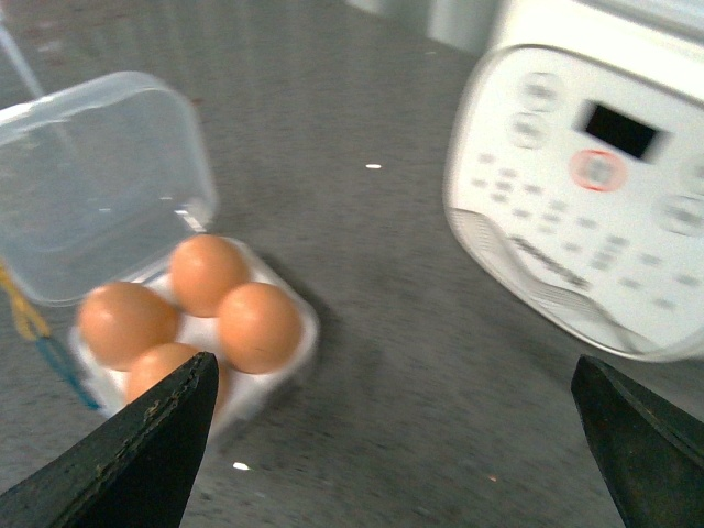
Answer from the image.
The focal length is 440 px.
### Does the top egg at 209,266 come after or before the image centre in a left-to-right scan?
Before.

### Splitting the image down the middle, would the right piece hold less or more of the white kitchen machine at 575,175 than the left piece?
More.

### Would turning the camera right swing it toward or away from the top egg at 209,266?
Away from.

